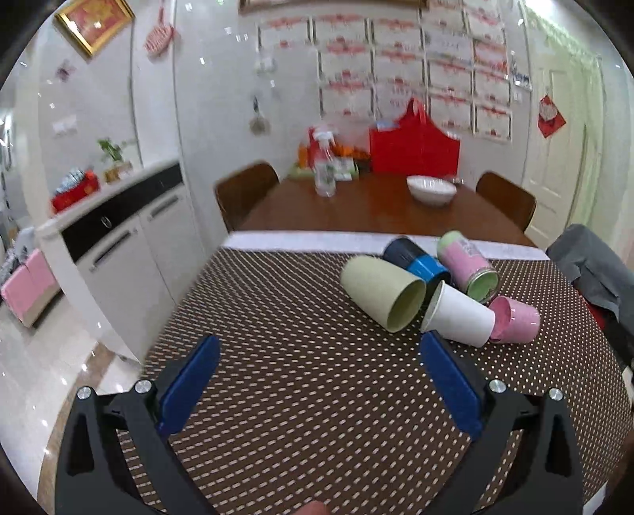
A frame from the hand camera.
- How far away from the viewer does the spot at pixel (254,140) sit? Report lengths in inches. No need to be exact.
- 46 inches
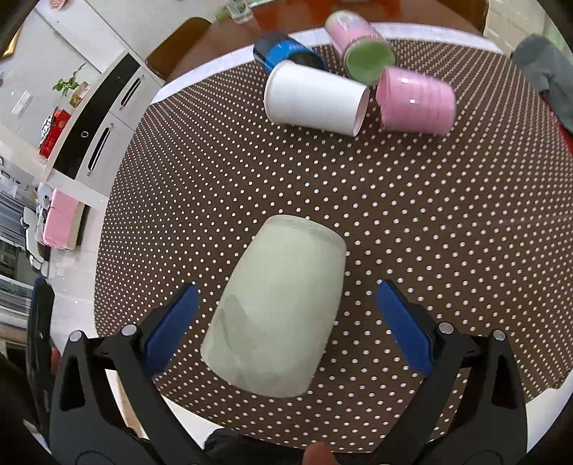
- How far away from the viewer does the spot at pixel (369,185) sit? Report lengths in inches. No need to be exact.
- 7 inches
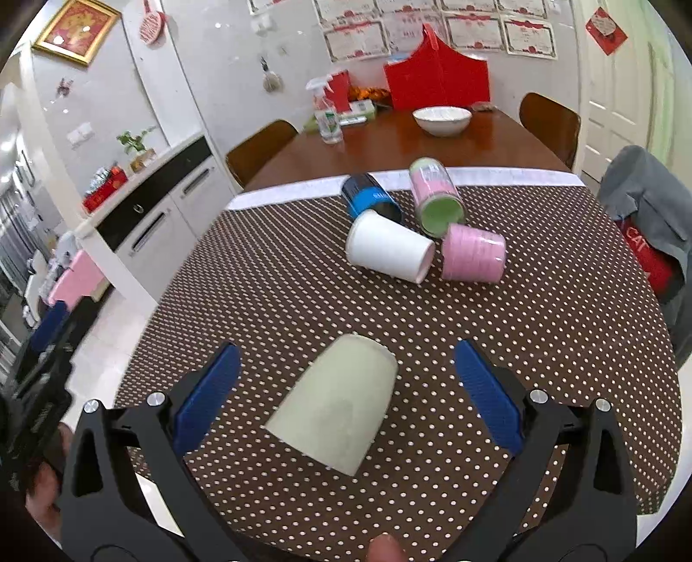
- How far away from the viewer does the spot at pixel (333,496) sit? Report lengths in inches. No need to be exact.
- 7 inches
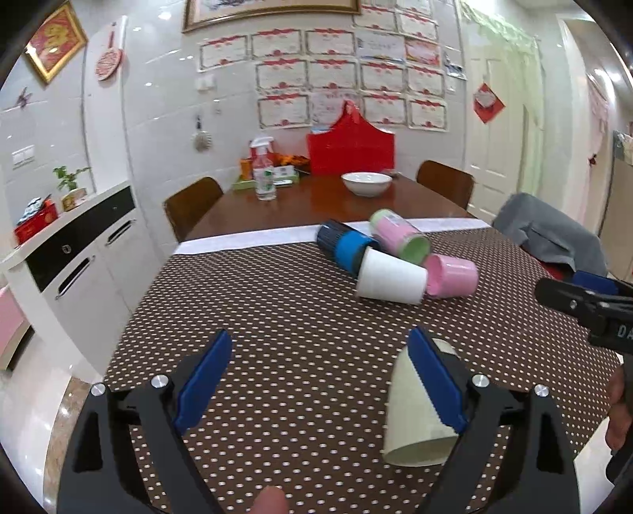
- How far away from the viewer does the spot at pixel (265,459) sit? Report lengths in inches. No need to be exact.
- 7 inches
